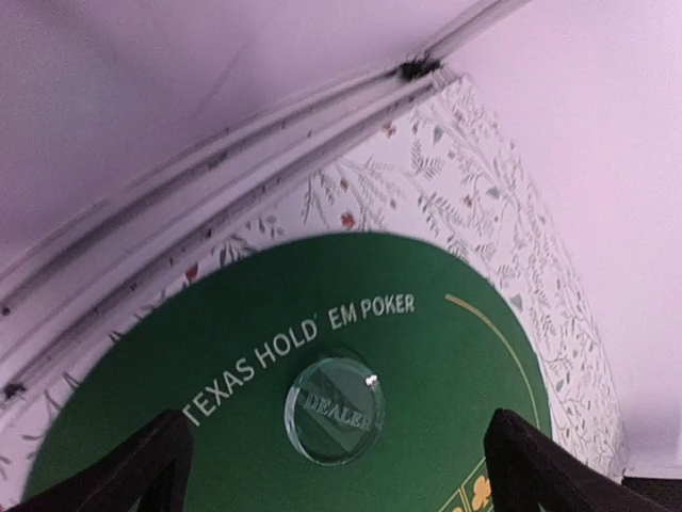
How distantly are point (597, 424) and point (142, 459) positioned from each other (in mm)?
653

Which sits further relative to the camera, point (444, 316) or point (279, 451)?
point (444, 316)

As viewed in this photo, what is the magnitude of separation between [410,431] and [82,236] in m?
0.23

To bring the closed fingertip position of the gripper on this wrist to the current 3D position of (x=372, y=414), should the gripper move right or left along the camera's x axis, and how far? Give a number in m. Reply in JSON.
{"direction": "right", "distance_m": 0.020}

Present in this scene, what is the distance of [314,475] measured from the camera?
0.558 feet

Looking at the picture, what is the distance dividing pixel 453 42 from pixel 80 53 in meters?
0.43

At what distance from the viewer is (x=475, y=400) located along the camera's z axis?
0.26 meters

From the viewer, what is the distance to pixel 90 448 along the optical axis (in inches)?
4.45

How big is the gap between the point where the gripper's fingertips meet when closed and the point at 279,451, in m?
0.09

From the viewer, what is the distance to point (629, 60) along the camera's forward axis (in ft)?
0.94

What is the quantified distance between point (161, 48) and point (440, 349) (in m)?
0.25

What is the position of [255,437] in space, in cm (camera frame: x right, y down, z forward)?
(-4.0, 9.1, 15.8)

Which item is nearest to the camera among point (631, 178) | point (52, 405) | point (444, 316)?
point (52, 405)

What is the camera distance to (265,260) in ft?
0.62

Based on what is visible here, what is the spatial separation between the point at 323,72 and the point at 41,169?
0.21 metres

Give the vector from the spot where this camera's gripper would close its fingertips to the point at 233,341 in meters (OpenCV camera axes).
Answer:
(-0.050, -0.008, 0.072)

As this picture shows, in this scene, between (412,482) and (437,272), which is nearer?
(412,482)

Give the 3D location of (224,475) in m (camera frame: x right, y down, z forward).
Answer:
(-0.053, 0.106, 0.144)

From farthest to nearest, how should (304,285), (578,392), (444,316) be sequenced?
(578,392) > (444,316) > (304,285)

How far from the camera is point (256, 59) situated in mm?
166

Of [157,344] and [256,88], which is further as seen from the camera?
[256,88]

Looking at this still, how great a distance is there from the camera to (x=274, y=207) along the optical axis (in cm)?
20.2

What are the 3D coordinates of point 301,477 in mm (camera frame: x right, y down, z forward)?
(-19, 119, 165)

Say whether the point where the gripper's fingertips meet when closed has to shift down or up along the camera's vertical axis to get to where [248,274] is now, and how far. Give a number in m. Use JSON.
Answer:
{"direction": "up", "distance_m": 0.040}

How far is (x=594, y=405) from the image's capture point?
1.470 ft

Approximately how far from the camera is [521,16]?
13.26 inches

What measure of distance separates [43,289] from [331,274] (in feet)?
0.51
